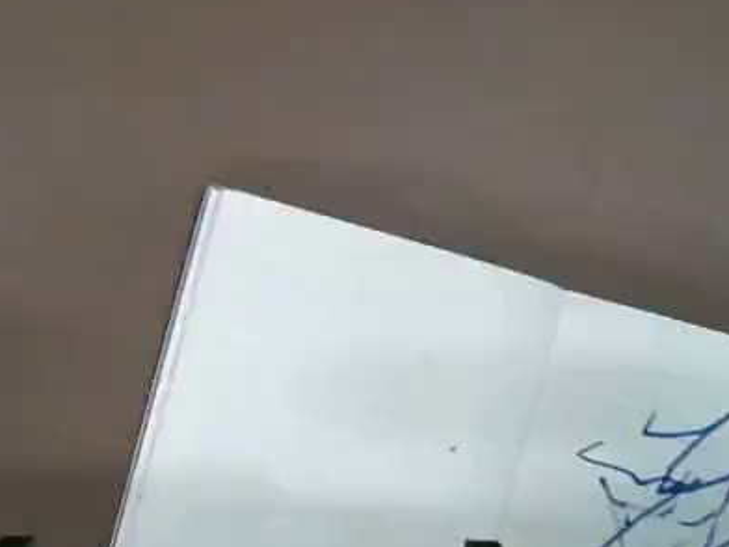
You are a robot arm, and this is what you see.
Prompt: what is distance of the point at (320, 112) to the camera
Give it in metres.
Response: around 0.276 m

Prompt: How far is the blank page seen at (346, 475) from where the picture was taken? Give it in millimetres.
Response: around 272 mm

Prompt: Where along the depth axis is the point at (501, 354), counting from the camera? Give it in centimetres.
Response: around 28.1 cm

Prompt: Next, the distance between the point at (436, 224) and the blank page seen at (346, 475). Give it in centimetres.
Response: around 10.3 cm

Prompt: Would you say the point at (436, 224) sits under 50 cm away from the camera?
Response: yes

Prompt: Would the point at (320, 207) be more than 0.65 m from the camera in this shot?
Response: no

